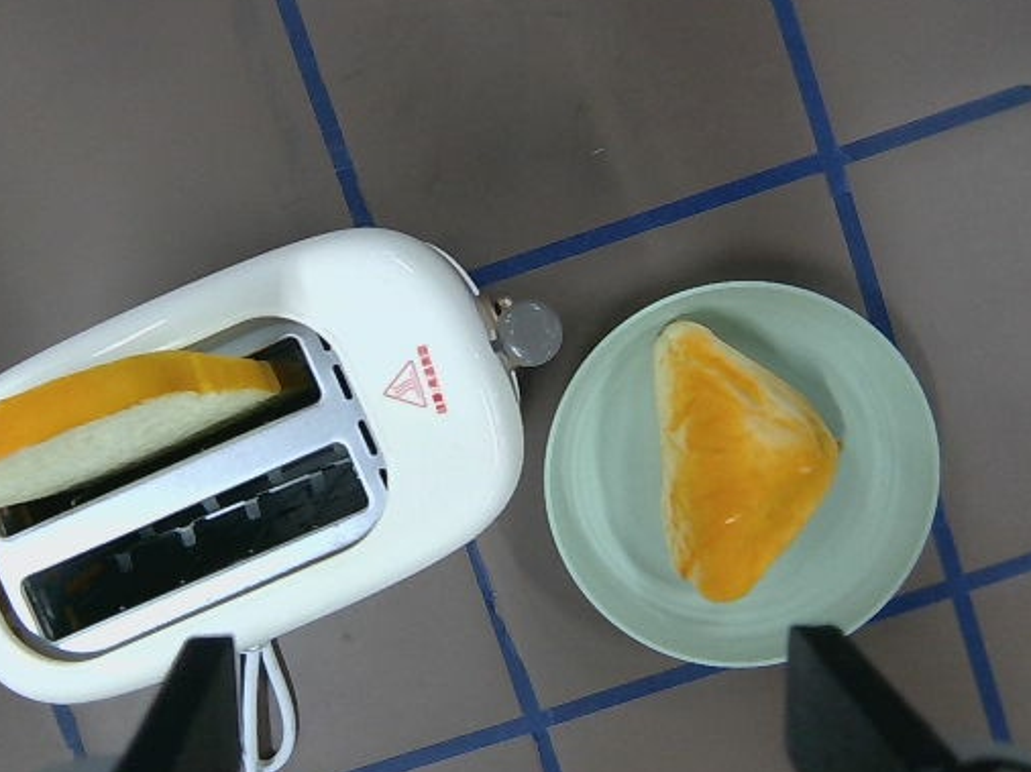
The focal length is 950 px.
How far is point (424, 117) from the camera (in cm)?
49.0
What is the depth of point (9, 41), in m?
0.490
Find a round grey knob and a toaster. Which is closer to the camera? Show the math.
Round grey knob: at (528, 331), depth ~ 34.9 cm
Toaster: at (243, 534), depth ~ 38.4 cm
Depths: 34.9 < 38.4
Answer: round grey knob
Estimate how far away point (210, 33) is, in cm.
48.8
